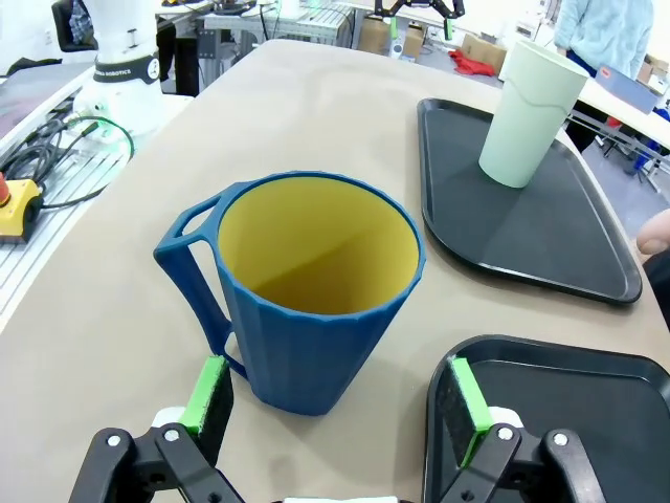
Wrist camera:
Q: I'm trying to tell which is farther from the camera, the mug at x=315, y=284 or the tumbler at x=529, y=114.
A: tumbler
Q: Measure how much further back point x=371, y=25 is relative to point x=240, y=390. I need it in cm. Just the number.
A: 250.2
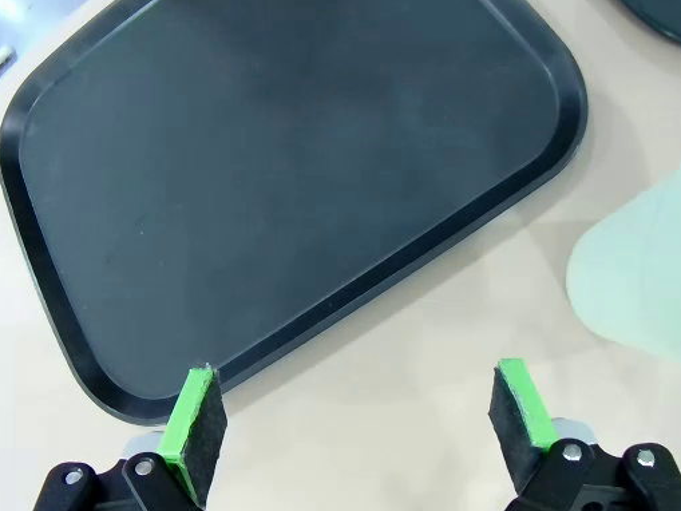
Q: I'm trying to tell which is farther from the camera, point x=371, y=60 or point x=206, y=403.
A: point x=371, y=60
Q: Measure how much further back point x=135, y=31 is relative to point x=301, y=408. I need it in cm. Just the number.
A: 3.9
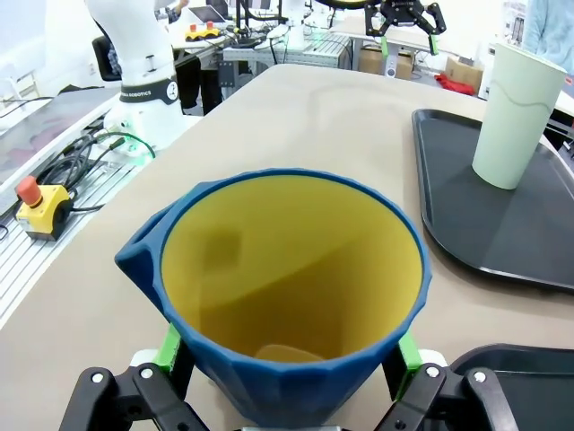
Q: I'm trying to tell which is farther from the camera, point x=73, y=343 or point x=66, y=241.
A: point x=66, y=241
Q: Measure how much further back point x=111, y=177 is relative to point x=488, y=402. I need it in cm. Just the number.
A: 50.7
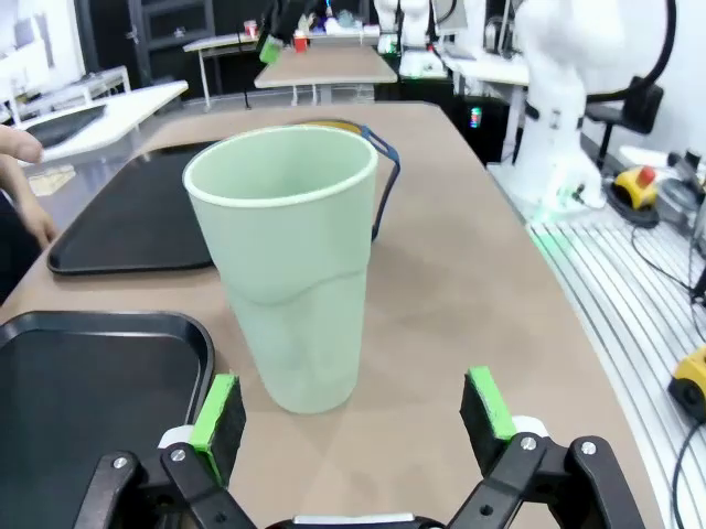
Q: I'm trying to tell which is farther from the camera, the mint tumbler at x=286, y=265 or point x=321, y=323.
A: point x=321, y=323
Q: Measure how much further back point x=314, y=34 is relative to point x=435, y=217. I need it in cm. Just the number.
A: 263.7
